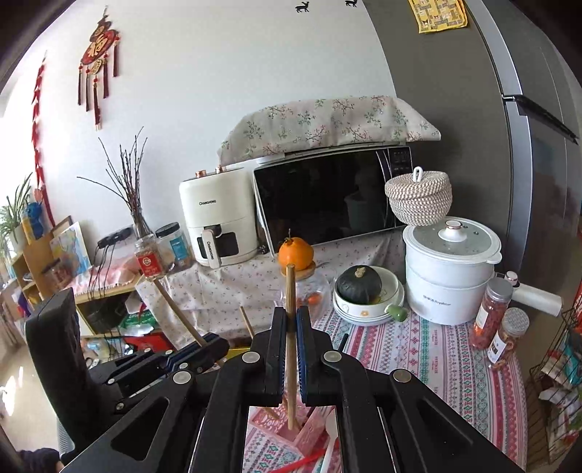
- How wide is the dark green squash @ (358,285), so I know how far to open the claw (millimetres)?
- 103 millimetres
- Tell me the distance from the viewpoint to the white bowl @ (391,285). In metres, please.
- 0.475 metres
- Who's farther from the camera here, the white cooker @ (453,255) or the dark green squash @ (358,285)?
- the dark green squash
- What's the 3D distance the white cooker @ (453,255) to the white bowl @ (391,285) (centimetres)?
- 17.3 centimetres
